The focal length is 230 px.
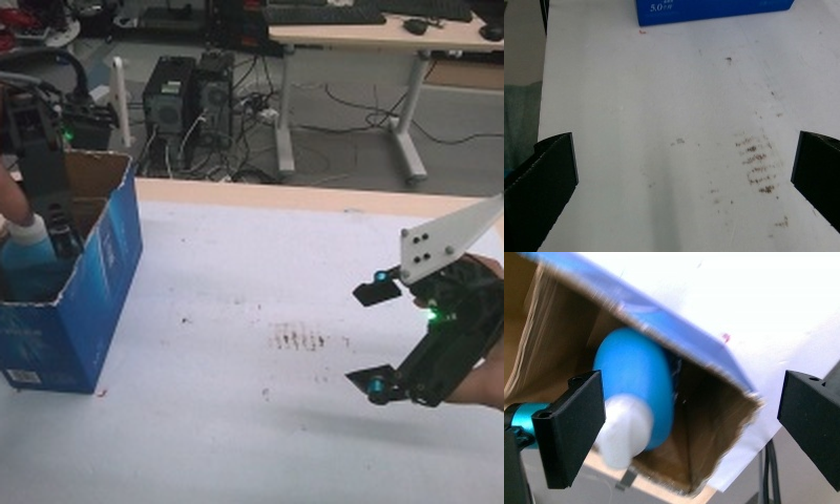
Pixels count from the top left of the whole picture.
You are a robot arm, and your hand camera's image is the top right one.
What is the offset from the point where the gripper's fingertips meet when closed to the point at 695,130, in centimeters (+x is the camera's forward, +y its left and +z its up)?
(15.8, -2.5, 0.1)

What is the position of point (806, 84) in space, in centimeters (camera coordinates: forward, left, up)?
(30.7, -17.6, 5.4)

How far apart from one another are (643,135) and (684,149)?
0.049m

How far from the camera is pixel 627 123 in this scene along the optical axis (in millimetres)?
272

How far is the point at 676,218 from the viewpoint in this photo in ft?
0.737

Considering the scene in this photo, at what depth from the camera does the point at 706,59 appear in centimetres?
32.3

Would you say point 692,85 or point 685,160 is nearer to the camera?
point 685,160

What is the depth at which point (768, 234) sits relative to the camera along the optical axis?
0.724 feet

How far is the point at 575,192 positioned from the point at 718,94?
0.205 meters

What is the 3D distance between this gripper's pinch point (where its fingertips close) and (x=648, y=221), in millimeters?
142

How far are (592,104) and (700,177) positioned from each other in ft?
0.521

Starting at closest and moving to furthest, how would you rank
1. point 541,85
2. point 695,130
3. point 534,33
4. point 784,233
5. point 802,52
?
point 784,233 → point 695,130 → point 802,52 → point 541,85 → point 534,33

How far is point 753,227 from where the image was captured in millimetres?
223

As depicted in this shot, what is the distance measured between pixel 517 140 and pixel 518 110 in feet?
0.165

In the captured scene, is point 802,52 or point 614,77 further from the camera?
point 802,52

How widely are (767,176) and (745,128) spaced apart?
2.29 inches

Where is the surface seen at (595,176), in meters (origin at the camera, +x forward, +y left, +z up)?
(0.241, 0.082, -0.054)

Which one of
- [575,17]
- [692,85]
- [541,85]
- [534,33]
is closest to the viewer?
[692,85]

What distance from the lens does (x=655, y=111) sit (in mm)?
281

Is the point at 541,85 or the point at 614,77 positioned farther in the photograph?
the point at 541,85

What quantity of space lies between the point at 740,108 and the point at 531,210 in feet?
0.852

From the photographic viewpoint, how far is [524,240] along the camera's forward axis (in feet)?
0.201

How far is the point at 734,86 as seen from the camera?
0.302 meters

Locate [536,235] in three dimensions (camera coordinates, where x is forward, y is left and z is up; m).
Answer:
(0.066, 0.041, -0.033)

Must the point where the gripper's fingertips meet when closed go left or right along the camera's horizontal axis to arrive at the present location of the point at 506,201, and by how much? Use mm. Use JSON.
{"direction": "left", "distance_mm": 44}

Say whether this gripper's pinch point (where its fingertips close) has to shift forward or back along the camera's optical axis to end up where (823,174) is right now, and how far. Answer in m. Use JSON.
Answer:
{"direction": "back", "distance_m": 0.031}

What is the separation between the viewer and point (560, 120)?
0.893 ft
